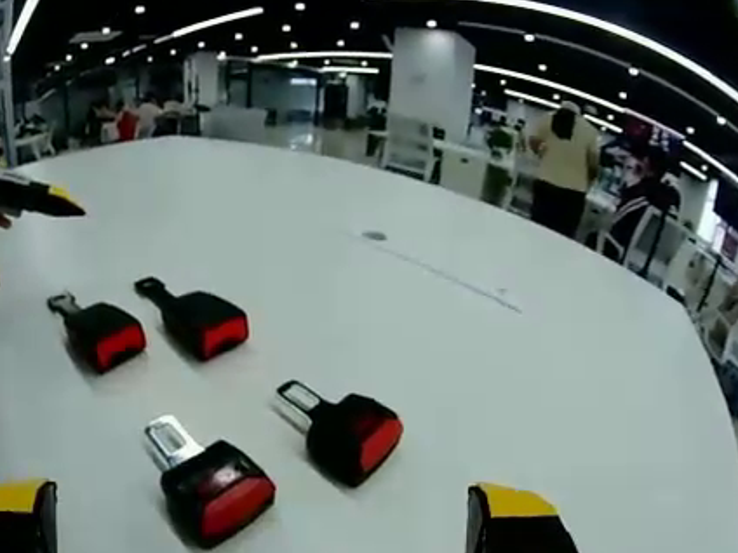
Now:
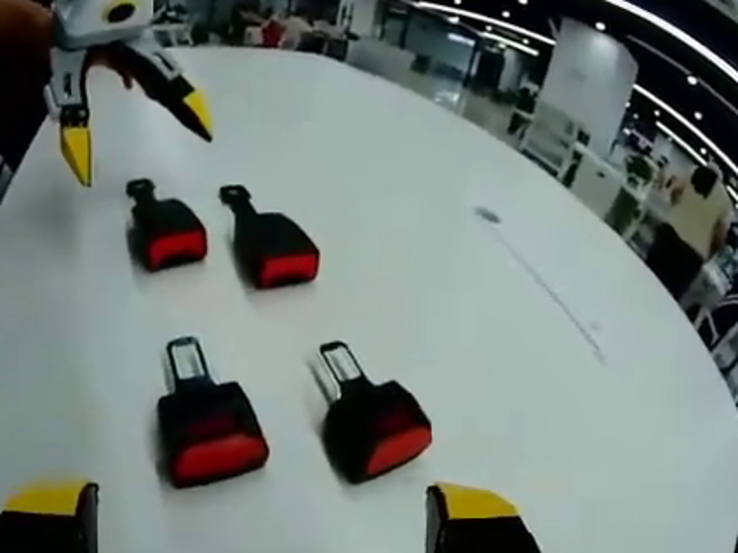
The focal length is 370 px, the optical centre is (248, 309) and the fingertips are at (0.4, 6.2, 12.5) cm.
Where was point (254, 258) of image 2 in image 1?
[192, 334]
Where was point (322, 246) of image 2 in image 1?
[244, 307]
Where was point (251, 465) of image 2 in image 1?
[265, 503]
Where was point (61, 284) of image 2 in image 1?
[21, 407]
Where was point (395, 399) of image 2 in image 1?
[359, 406]
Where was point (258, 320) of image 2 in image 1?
[213, 387]
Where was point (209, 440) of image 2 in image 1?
[221, 494]
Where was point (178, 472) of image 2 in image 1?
[204, 532]
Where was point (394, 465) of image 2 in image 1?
[381, 459]
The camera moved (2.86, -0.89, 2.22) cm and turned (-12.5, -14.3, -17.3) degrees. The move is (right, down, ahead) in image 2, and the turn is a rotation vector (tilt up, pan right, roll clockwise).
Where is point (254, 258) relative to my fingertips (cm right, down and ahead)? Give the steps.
In image 1: (192, 334)
Lens distortion: small
With the camera's turn undone = (192, 334) rotated by (12.5, 14.3, 17.3) degrees = (291, 250)
Disparity in x = 291 - 254 = 37 px
Pixels from centre = 291 - 248 = 43 px
Depth = (focal length * move right - pixels from centre * move ahead) / disparity = (370 * 2.86 - 43 * 2.22) / 37 = (1058.2 - 95.46) / 37 = 962.74 / 37 = 26.0 cm
Right of the camera = (x - centre x) * depth / focal length = (254 - 248) * 26.0 / 370 = 0.4 cm
Down from the camera = (y - centre y) * depth / focal length = (258 - 309) * 26.0 / 370 = -3.6 cm
Offset = (right, down, depth) - fingertips = (0.4, -3.6, 26.0) - (0.4, 6.2, 12.5) = (0.0, -9.8, 13.5) cm
Would the fingertips close on that exact spot? no
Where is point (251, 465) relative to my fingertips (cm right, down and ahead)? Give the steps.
In image 1: (265, 503)
Lens distortion: too large to triangulate
Depth by eye: about 17.4 cm
Right of the camera: about 0.1 cm
Down from the camera: about 7.8 cm
Offset = (right, down, depth) - fingertips = (0.1, 7.8, 17.4) - (0.4, 6.2, 12.5) = (-0.3, 1.6, 4.9) cm
Would the fingertips close on that exact spot? no
